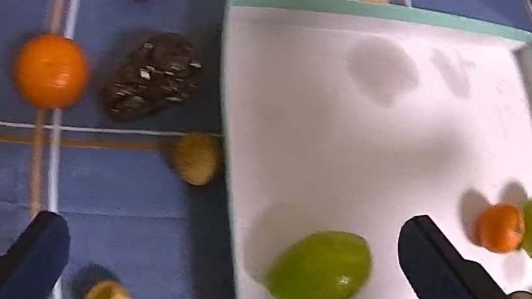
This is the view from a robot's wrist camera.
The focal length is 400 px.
Which way along the image's horizontal axis does the tray at [365, 117] need to go to meet the small yellow fruit at [196, 152]? Reply with left or right.
left
Estimate the width of the small yellow fruit at [196, 152]: is it below 10 mm?
no
